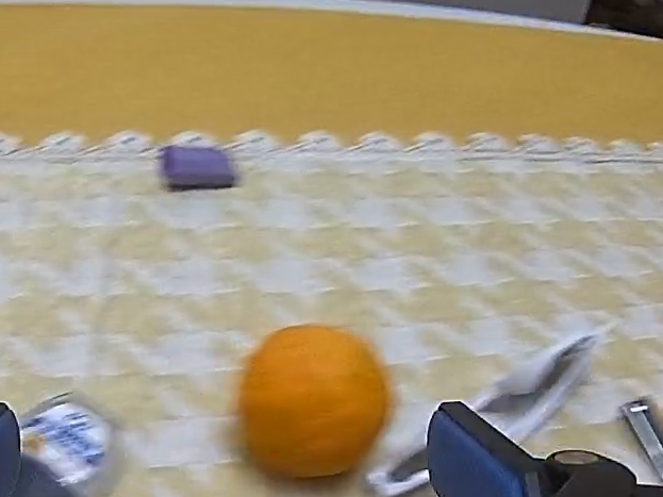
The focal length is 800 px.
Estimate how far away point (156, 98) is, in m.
0.464
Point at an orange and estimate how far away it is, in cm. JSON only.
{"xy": [312, 392], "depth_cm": 25.4}
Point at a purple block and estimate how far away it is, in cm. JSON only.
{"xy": [187, 166], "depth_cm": 39.6}
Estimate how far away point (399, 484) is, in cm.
27.0
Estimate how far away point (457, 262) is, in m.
0.379
